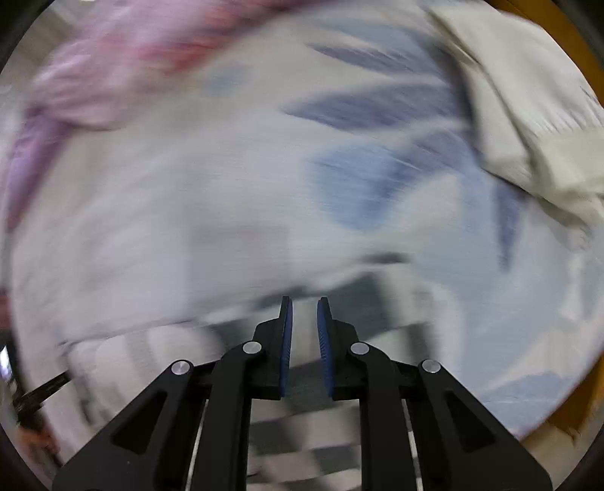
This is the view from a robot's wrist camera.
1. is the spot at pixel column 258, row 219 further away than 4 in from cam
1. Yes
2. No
1
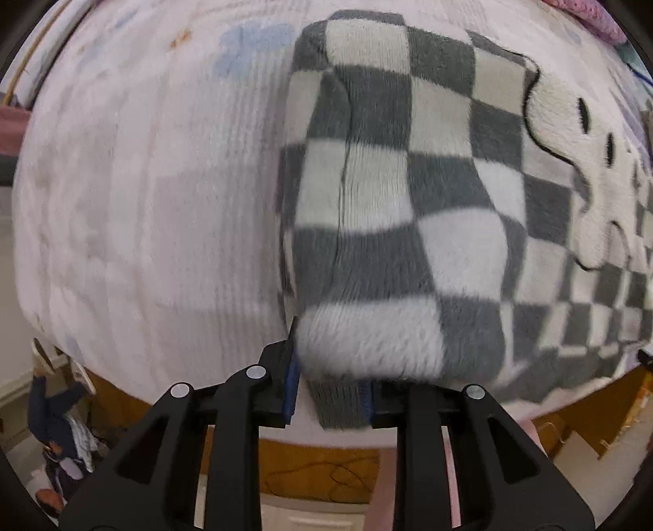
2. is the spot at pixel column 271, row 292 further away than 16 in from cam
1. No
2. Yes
1
